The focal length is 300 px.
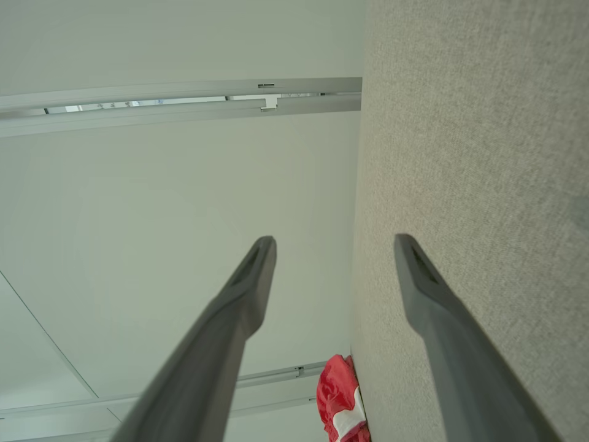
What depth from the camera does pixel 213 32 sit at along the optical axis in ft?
1.853

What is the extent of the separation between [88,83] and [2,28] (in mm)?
155

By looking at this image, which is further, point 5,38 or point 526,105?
point 5,38

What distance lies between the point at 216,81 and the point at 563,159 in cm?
61.6

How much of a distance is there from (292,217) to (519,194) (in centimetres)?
63.0

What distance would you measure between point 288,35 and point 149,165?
1.291ft

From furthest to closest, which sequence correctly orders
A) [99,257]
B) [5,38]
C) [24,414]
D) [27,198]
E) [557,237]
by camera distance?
1. [24,414]
2. [99,257]
3. [27,198]
4. [5,38]
5. [557,237]

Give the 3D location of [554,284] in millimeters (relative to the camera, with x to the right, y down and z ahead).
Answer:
(107, 26, 113)

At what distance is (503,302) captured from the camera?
14.3cm

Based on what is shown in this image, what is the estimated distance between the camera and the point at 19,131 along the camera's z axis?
0.616 meters

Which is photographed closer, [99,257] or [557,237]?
[557,237]

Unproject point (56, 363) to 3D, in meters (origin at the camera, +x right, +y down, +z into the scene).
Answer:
(-0.691, 0.413, 0.922)

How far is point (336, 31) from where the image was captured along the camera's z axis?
0.549m

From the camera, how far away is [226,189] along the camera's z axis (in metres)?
0.707

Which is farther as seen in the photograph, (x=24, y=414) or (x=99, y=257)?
(x=24, y=414)

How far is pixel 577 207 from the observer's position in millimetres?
100

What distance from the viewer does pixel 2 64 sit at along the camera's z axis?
0.570 meters

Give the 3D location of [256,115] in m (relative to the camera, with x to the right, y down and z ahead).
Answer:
(-0.077, -0.220, 0.640)

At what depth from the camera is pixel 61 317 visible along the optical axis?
837 millimetres

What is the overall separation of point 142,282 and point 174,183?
0.295 meters

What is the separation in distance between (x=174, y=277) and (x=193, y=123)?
40.0 cm

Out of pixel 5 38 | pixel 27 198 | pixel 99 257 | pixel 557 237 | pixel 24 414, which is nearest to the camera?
pixel 557 237

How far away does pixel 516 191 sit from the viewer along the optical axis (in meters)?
0.127
